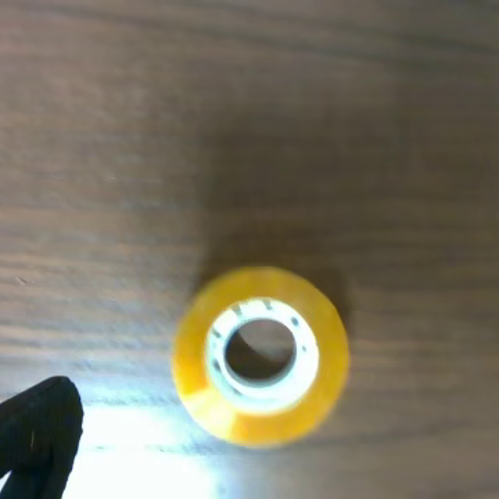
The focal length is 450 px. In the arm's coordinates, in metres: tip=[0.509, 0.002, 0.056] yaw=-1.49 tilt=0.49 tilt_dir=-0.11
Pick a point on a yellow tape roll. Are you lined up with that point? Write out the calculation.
Yellow tape roll: pixel (259, 413)
Spot straight below the gripper: (271, 354)
Gap right in the picture ≈ -0.004 m
Gap up in the picture ≈ -0.016 m
Picture right, in the arm's axes = (cos(yaw), sin(yaw)) = (cos(-1.49), sin(-1.49)) = (0.081, -0.997)
Picture up, in the arm's axes = (-sin(yaw), cos(yaw)) = (0.997, 0.081)
Move = gap right × picture right + gap up × picture up = -0.004 × (0.081, -0.997) + (-0.016) × (0.997, 0.081) = (-0.016, 0.003) m
Target = tip + move = (0.509, 0.002) + (-0.016, 0.003) = (0.493, 0.005) m
Distance to move = √((-0.016)² + 0.003²) = 0.016 m
Lined up (within 0.02 m)? 0.016 < 0.02, so yes
